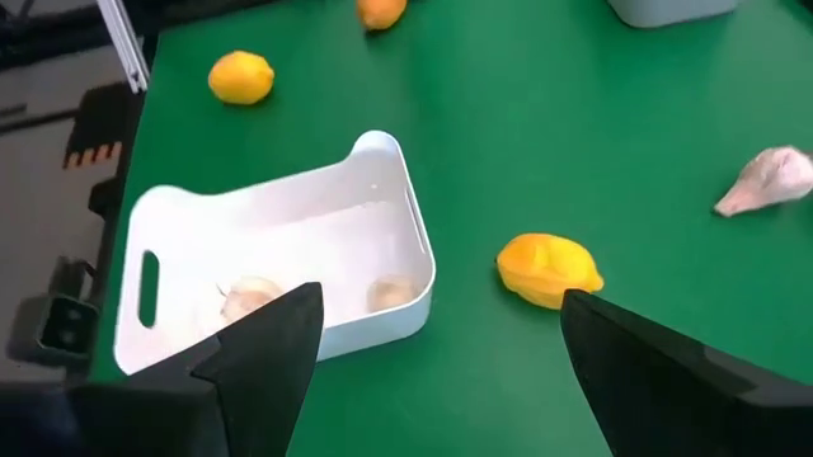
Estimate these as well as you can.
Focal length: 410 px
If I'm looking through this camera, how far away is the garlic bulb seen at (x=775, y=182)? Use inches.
11.6 in

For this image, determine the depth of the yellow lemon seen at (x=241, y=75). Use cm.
42.1 cm

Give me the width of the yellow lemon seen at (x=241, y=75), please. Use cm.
6.2 cm

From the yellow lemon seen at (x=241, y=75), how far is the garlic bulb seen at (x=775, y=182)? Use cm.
47.0 cm

